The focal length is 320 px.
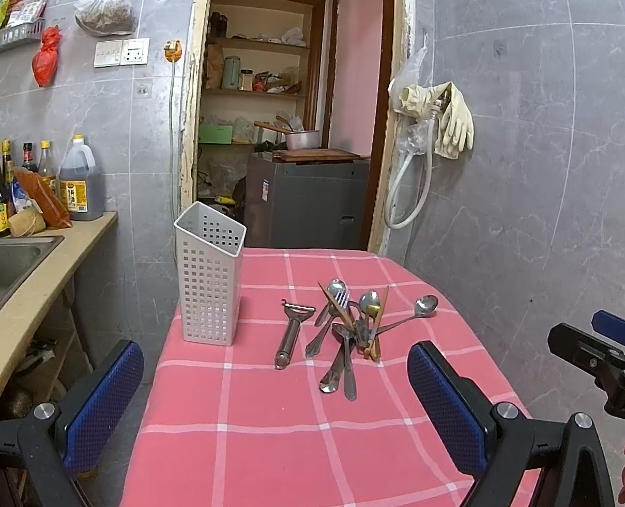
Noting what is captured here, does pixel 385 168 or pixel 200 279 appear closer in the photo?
pixel 200 279

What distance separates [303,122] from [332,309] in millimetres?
1916

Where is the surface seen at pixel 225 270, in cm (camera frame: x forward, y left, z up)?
(36.6, 10.2, -2.1)

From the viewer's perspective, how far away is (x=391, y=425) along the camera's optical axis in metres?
0.308

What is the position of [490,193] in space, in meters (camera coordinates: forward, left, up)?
(0.836, -0.539, 0.175)

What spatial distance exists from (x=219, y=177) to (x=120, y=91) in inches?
56.79

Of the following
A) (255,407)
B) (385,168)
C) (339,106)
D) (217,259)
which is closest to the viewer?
(255,407)

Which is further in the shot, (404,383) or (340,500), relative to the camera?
(404,383)

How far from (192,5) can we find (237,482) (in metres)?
1.095

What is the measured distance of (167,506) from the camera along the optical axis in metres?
0.176

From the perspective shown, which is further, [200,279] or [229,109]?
[229,109]

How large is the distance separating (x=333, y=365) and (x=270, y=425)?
0.424 feet

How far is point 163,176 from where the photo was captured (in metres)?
0.874

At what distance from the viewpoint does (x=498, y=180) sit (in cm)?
80.1

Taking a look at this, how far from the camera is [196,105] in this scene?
84.2 centimetres

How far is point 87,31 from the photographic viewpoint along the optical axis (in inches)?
23.13

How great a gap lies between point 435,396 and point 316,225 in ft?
4.779

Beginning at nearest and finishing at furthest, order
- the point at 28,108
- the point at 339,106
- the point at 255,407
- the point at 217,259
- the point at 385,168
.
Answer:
the point at 255,407 → the point at 217,259 → the point at 28,108 → the point at 385,168 → the point at 339,106

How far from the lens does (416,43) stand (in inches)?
37.23

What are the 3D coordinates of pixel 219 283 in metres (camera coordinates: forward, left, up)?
(0.373, 0.112, -0.037)

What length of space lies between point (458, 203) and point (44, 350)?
4.562 ft

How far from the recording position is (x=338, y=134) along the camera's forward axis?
1.936 m

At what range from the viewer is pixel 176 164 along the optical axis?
2.875 feet
